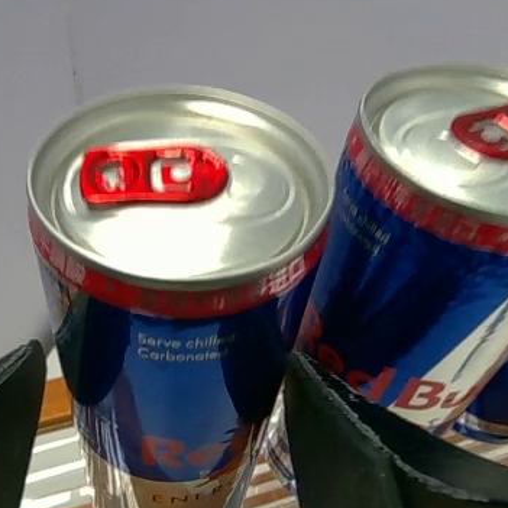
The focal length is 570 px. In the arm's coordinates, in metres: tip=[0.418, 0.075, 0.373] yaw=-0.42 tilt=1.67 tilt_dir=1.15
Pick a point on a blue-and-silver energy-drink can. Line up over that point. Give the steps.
Blue-and-silver energy-drink can: at (485, 178)
Going straight down, the gripper lands at: (163, 361)
Gap right in the picture ~ 0.057 m
Gap up in the picture ~ -0.007 m (measured parallel to the ground, though from here the point appears above the landing spot)
Picture right, in the arm's axes = (cos(yaw), sin(yaw)) = (cos(-0.42), sin(-0.42)) = (0.913, -0.408)
Picture up, in the arm's axes = (-sin(yaw), cos(yaw)) = (0.408, 0.913)
Move = gap right * picture right + gap up * picture up = 0.057 * (0.913, -0.408) + (-0.007) * (0.408, 0.913) = (0.049, -0.030) m
Goal = tip + move = (0.418, 0.075) + (0.049, -0.030) = (0.467, 0.045) m
Length of the move = sqrt(0.049**2 + (-0.030)**2) = 0.057 m
Already lined up (within 0.02 m)? 0.057 >= 0.02, so no
